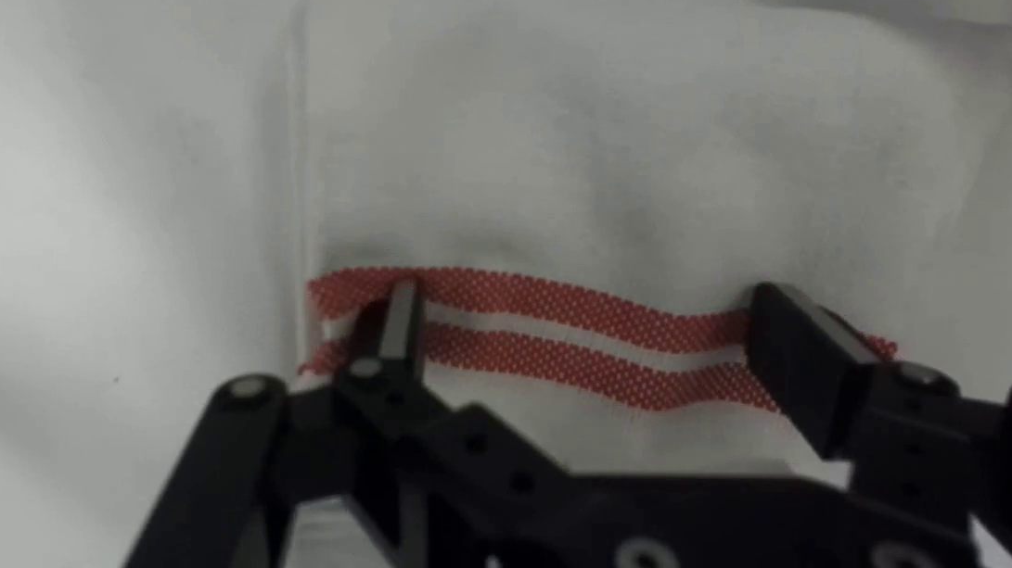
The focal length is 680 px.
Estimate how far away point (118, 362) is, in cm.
17.6
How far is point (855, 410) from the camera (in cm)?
12.6
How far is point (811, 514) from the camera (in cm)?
8.9
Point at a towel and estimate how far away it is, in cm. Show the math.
Position in the image: (595, 157)
Edge pixels: (288, 200), (934, 261)
Apparent size = sqrt((934 - 288)^2 + (261 - 200)^2) = 649 px
Actual size: about 15.5 cm
Distance from the camera = focal length * actual size / apparent size = 680 * 15.5 / 649 = 16.2 cm
